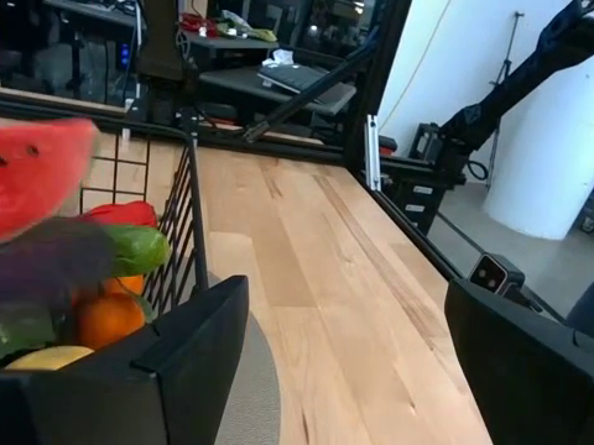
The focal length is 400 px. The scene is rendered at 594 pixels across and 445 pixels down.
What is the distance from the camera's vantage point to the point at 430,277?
0.492 m

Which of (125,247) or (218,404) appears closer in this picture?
(218,404)

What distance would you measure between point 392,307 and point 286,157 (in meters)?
0.470

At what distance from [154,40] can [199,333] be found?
2.087 feet

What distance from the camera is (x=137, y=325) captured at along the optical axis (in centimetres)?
28.0

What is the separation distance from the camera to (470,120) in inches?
33.12

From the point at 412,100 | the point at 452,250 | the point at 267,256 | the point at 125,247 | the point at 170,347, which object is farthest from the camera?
the point at 412,100

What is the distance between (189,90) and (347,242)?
387 mm

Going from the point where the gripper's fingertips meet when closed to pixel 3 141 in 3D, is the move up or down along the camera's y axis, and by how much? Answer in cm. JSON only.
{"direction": "up", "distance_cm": 6.2}

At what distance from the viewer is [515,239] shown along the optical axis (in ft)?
11.428

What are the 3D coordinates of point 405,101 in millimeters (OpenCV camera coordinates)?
(986, -1094, 3599)

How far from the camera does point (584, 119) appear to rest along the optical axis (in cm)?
329.3

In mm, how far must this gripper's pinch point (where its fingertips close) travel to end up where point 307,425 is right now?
180

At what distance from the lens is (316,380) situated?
291 millimetres

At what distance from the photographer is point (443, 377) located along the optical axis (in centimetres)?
33.0

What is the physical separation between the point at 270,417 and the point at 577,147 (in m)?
4.072

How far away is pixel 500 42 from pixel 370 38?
355.8cm

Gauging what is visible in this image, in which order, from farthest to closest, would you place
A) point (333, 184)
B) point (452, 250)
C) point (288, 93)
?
point (452, 250), point (288, 93), point (333, 184)

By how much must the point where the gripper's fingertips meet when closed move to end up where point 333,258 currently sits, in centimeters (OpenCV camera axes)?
(3.0, 2.4, 36.9)

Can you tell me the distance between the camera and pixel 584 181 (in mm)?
3505

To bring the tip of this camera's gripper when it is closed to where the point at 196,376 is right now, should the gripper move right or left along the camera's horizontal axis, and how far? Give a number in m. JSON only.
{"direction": "left", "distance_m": 0.033}

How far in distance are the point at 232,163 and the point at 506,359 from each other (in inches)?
26.19

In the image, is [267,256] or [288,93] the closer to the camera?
[267,256]

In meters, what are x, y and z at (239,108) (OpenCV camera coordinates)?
(-0.161, -0.323, 1.141)

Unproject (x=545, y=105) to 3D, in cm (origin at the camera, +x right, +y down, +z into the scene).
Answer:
(224.5, -105.8, 350.9)

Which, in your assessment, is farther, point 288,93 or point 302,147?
point 288,93

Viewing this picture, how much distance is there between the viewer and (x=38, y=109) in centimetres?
65.8
